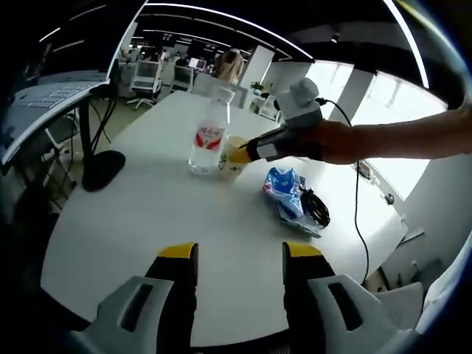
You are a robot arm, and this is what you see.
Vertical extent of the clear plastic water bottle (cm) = 16
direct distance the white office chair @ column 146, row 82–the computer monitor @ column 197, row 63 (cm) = 125
